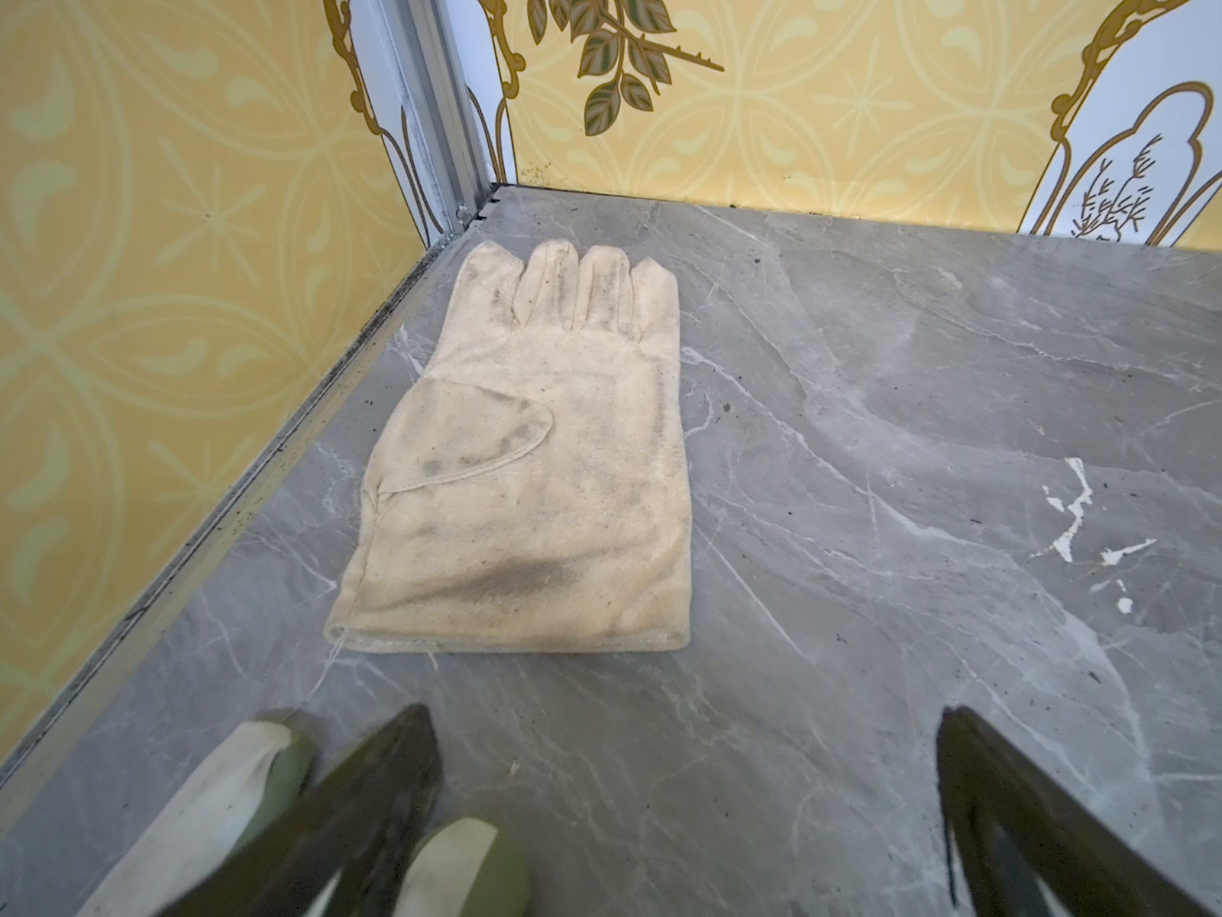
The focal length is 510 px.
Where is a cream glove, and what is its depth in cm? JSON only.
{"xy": [525, 494], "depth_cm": 22.2}
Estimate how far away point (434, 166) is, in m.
0.383
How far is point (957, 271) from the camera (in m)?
0.351
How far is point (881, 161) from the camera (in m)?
0.403
